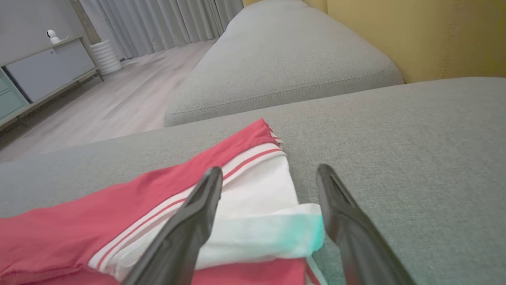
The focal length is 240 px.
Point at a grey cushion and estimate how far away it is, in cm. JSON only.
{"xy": [439, 178], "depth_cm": 17.7}
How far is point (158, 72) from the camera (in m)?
2.362
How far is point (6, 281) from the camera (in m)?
0.157
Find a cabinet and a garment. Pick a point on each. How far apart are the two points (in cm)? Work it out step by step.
Cabinet: at (30, 77), depth ≈ 184.6 cm
Garment: at (77, 246), depth ≈ 15.9 cm
Gap across the image ≈ 191.0 cm
Depth gap = 184.6 − 15.9 = 168.7 cm
Straight-line distance = √(gap across the image² + depth gap²) = √(191.0² + 168.7²) = 254.8 cm
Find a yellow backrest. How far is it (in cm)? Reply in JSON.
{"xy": [439, 19], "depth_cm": 40.5}
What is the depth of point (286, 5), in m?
1.494
